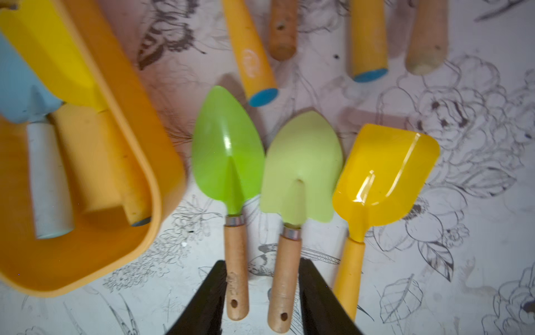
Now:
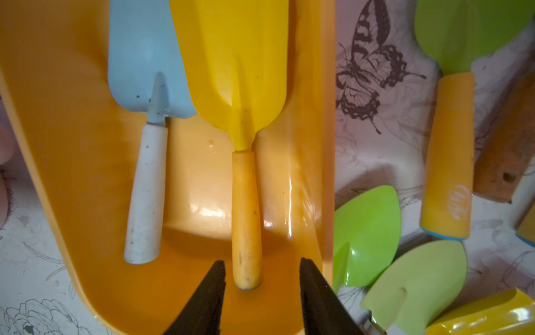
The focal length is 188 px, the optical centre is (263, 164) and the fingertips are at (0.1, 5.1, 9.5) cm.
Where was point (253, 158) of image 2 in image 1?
[113, 115]
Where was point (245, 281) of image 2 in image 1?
[132, 215]
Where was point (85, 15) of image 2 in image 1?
out of view
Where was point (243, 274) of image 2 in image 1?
[129, 210]
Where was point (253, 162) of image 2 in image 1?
[113, 117]
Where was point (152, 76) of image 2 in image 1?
[28, 90]
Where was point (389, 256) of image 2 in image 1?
[259, 150]
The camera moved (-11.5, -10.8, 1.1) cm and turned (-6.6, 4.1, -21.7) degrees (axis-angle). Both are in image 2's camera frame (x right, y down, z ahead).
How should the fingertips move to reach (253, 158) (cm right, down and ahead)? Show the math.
Same point in image 1: (113, 115)
Lens distortion: small
Without the rotation = (113, 115) rotated by (6.6, -4.1, 21.7) degrees = (118, 26)
Shift in x = 118 - 253 = -135 px
Pixels from centre = 118 - 263 = -145 px
Depth = (focal length * move right - pixels from centre * move ahead) / shift = (188 * (-11.5) - (-145) * 1.1) / (-135) = (-2162 - (-159.5)) / (-135) = -2002.5 / (-135) = 14.8 cm
Right of the camera = (x - centre x) * depth / focal length = (253 - 263) * 14.8 / 188 = -0.8 cm
Down from the camera = (y - centre y) * depth / focal length = (158 - 164) * 14.8 / 188 = -0.5 cm
From the fingertips = (right, down, depth) - fingertips = (-0.8, -0.5, 14.8) - (0.1, 5.1, 9.5) = (-0.9, -5.6, 5.3) cm
Between the fingers? no
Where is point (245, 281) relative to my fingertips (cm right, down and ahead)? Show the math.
Same point in image 1: (132, 215)
Lens distortion: small
Without the rotation = (132, 215) rotated by (6.6, -4.1, 21.7) degrees = (106, 139)
Shift in y = 139 - 281 = -142 px
Pixels from centre = 139 - 164 = -25 px
Depth = (focal length * move down - pixels from centre * move ahead) / shift = (188 * (-10.8) - (-25) * 1.1) / (-142) = (-2030.4 - (-27.5)) / (-142) = -2002.9 / (-142) = 14.1 cm
Right of the camera ≈ -1.3 cm
Down from the camera ≈ 8.2 cm
From the fingertips = (right, down, depth) - fingertips = (-1.3, 8.2, 14.1) - (0.1, 5.1, 9.5) = (-1.4, 3.1, 4.6) cm
Between the fingers? no
